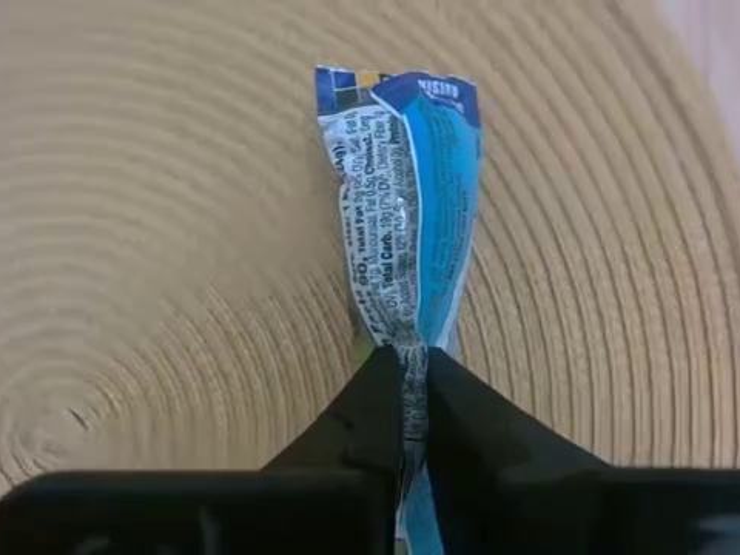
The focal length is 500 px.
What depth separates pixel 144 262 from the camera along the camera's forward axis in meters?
0.12

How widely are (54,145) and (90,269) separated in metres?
0.03

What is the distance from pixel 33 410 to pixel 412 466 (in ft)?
0.31

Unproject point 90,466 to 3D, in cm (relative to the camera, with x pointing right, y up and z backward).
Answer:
(-6.9, -4.7, -12.1)

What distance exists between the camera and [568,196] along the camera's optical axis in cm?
12.5

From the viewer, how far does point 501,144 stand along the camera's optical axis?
124mm

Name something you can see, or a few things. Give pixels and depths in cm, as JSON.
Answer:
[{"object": "blue-white granola bar", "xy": [400, 201], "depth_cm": 10.5}]

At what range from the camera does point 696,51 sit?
123mm

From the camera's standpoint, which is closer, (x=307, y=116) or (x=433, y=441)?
(x=433, y=441)

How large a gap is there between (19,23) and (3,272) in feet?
0.20

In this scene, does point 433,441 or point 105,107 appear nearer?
point 433,441

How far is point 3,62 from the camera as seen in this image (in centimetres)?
11.8

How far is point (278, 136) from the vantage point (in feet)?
0.40

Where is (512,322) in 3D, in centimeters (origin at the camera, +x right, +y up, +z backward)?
(3.5, -1.1, -12.5)

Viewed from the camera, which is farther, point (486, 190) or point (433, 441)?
point (486, 190)

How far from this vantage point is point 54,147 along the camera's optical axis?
0.12 metres

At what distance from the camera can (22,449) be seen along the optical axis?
0.12 m

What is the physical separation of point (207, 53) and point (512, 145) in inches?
3.04
